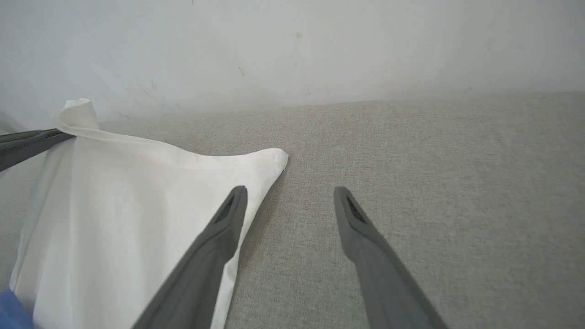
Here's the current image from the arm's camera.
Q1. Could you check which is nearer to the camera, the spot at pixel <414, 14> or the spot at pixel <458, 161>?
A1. The spot at pixel <458, 161>.

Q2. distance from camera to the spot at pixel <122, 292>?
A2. 19.4 centimeters.

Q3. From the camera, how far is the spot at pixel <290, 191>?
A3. 23.1 centimeters.

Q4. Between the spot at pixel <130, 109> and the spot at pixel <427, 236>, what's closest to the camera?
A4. The spot at pixel <427, 236>.

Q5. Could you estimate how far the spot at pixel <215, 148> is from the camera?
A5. 30.5 centimeters.

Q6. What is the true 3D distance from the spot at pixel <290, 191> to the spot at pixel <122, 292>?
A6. 17.7 centimeters.

